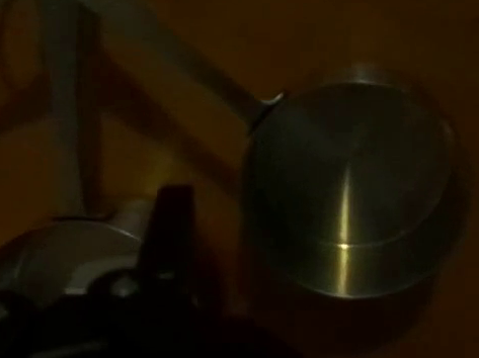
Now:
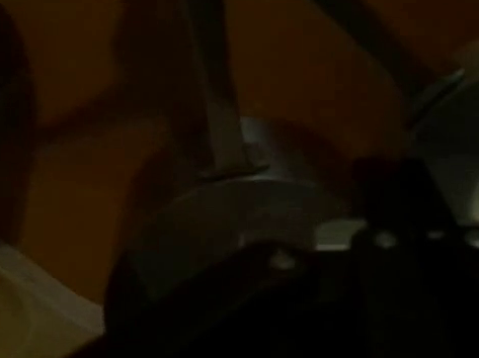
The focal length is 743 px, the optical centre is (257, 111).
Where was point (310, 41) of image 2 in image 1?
[175, 128]
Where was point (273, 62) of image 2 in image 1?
[145, 142]
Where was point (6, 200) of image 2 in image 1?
out of view
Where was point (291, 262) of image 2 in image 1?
on the gripper
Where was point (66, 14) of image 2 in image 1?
out of view
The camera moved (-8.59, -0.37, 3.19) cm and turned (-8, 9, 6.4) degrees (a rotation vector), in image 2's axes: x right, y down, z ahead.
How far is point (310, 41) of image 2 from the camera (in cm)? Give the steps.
Match in image 1: (175, 128)
Lens distortion: small
With the camera's turn undone = (175, 128) rotated by (8, -9, -6.4) degrees = (50, 39)
Disparity in x = 50 − 310 = -260 px
Pixels from centre = 50 − 257 = -207 px
Depth = (focal length × move right − pixels from centre × move ahead) / disparity = (743 × (-8.59) − (-207) × 3.19) / (-260) = (-6382.37 − (-660.33)) / (-260) = -5722.04 / (-260) = 22.0 cm
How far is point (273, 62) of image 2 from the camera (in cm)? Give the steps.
Match in image 1: (145, 142)
Lens distortion: small
With the camera's turn undone = (145, 142) rotated by (8, -9, -6.4) degrees = (20, 57)
Disparity in x = 20 − 273 = -253 px
Pixels from centre = 20 − 257 = -237 px
Depth = (focal length × move right − pixels from centre × move ahead) / disparity = (743 × (-8.59) − (-237) × 3.19) / (-253) = (-6382.37 − (-756.03)) / (-253) = -5626.34 / (-253) = 22.2 cm
